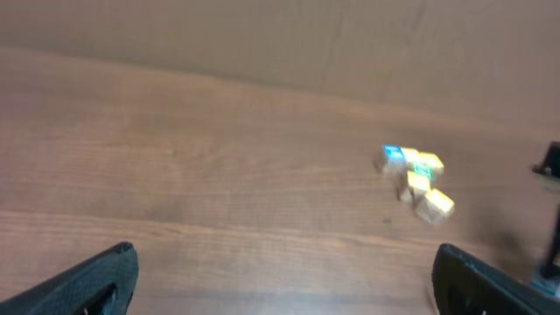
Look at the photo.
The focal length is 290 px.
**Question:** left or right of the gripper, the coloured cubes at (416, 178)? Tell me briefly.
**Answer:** Right for the coloured cubes at (416, 178).

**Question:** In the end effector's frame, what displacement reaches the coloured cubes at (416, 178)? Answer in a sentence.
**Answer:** You'd move 186 mm to the right, 125 mm down and 268 mm forward.

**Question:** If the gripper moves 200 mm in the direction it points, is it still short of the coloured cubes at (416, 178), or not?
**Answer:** yes

